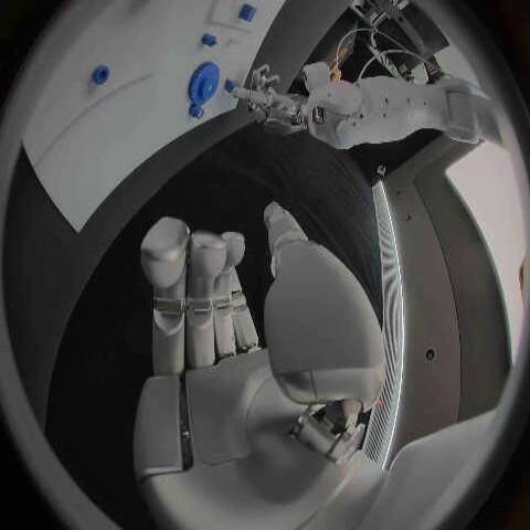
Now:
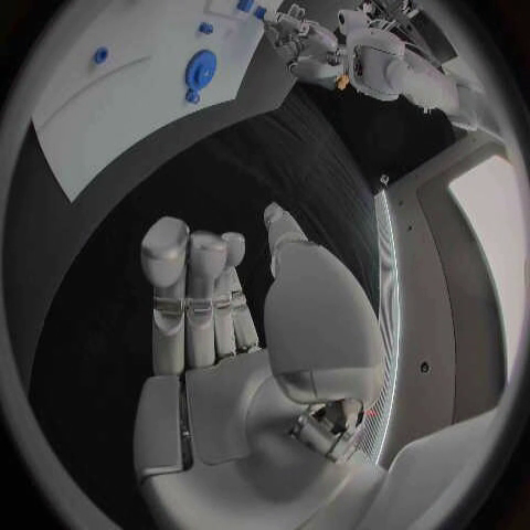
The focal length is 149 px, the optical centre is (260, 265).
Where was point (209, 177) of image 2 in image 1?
[210, 185]
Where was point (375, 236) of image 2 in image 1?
[375, 228]
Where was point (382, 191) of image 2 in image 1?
[379, 182]
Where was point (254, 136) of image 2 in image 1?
[251, 139]
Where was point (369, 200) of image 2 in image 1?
[367, 192]
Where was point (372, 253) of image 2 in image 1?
[373, 244]
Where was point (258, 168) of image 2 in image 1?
[258, 171]
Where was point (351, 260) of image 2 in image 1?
[353, 254]
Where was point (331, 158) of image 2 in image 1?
[328, 154]
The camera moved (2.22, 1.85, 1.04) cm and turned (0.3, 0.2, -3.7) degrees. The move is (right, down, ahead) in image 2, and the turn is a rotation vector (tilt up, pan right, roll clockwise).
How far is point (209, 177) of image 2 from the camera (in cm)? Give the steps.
Same point in image 1: (210, 185)
Lens distortion: too large to triangulate
Depth by eye ≈ 64.6 cm
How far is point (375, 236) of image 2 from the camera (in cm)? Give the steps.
Same point in image 1: (375, 228)
Lens distortion: too large to triangulate
Depth by eye ≈ 157.8 cm
